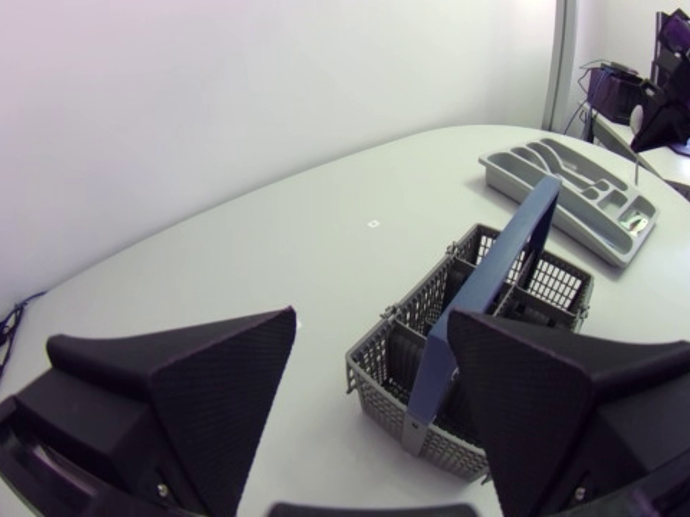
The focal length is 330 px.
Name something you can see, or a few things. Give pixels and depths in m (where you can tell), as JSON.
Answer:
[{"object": "basket", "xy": [439, 333], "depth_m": 0.146}, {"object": "organizer", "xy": [567, 181]}]

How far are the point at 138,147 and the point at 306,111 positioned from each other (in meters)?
0.369

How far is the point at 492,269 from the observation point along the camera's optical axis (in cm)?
16.2

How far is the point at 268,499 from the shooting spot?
0.252 metres

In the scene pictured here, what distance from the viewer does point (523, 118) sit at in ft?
3.661

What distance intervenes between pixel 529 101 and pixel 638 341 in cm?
115.1

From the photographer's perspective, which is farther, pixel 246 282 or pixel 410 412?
pixel 246 282

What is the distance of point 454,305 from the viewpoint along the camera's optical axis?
153 mm

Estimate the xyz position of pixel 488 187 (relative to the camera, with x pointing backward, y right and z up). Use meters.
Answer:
(-0.612, 0.293, 0.144)

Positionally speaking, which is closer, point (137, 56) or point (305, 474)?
point (305, 474)

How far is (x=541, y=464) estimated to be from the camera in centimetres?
5.1

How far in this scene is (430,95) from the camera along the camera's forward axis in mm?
815

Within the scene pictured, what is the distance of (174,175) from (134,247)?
0.172m

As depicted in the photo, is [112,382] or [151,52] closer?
[112,382]

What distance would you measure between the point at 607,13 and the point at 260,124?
7.302 ft

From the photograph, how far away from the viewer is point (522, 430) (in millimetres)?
61

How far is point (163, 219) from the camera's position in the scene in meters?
0.613

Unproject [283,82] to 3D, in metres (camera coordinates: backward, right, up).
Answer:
(-0.596, -0.133, 0.360)
